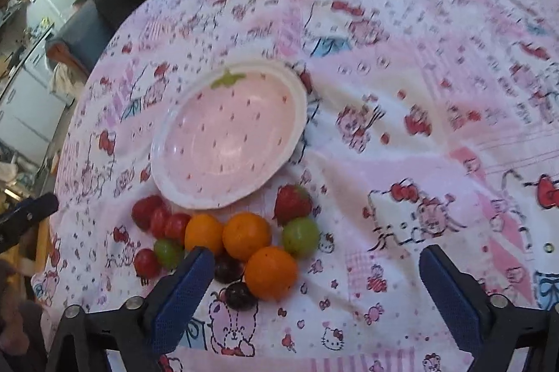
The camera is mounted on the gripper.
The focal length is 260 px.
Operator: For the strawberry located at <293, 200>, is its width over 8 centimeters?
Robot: no
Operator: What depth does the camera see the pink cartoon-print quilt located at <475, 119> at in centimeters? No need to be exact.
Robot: 20
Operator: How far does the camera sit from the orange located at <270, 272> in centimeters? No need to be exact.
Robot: 17
